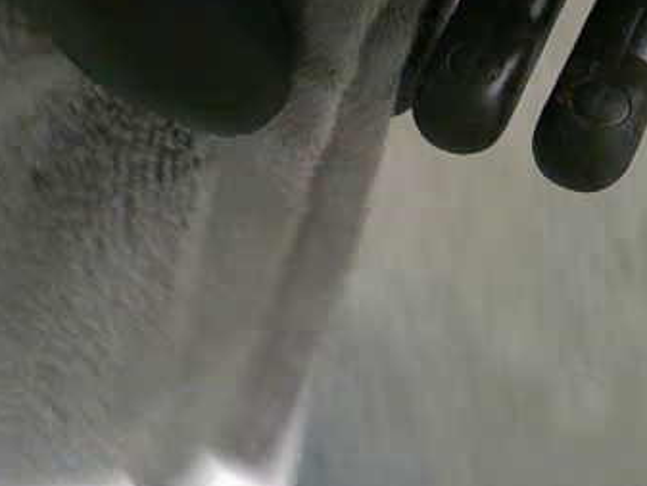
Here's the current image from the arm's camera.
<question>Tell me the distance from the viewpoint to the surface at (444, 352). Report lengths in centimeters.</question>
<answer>65.5</answer>
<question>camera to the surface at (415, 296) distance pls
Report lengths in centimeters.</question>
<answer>65.4</answer>
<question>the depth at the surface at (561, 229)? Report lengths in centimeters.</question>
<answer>60.0</answer>
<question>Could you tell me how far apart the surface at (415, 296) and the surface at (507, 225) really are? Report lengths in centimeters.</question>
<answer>10.2</answer>
